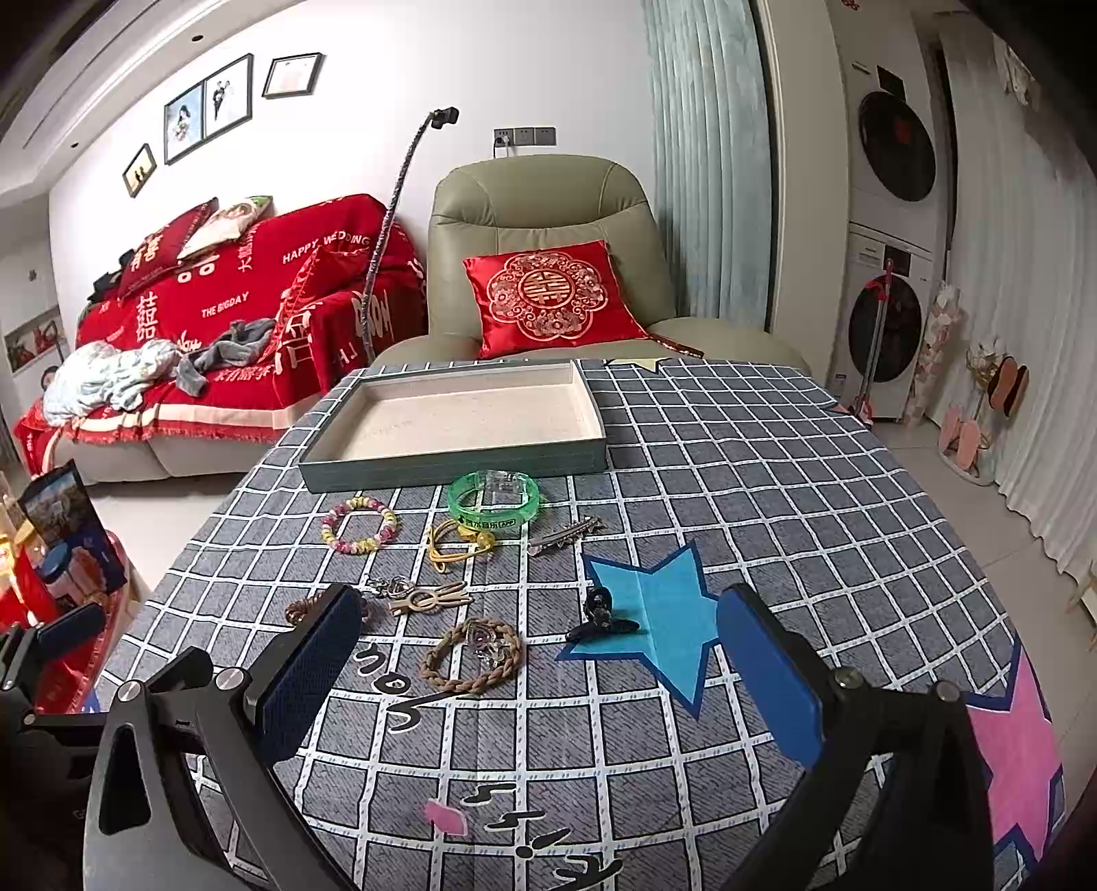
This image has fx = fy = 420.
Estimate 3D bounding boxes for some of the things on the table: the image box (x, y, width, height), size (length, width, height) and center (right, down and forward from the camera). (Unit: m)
- black hair claw clip: [566, 586, 74, 57]; [0.042, 0.021, 0.020]; [0.031, 0.101, 0.238] m

